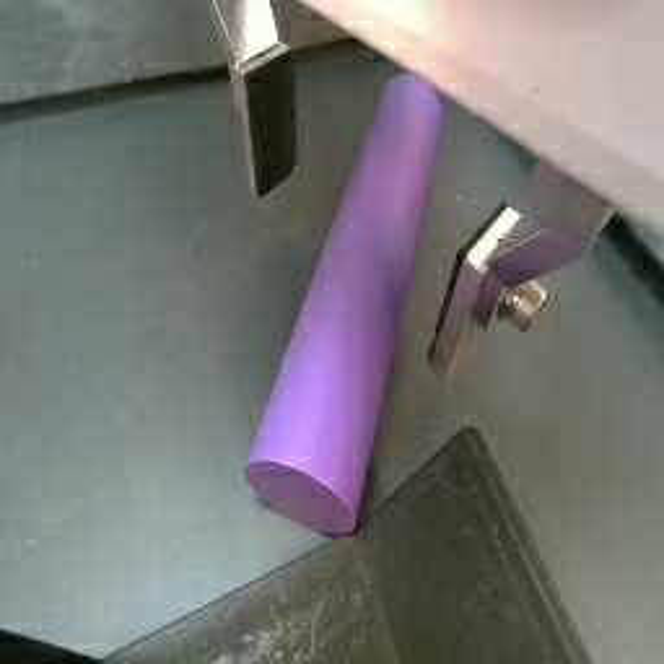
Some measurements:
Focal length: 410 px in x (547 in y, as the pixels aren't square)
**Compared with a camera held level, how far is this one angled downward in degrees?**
53

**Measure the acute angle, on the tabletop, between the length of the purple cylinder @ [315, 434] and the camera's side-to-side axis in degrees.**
72

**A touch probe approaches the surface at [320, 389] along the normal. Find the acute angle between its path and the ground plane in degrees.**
88

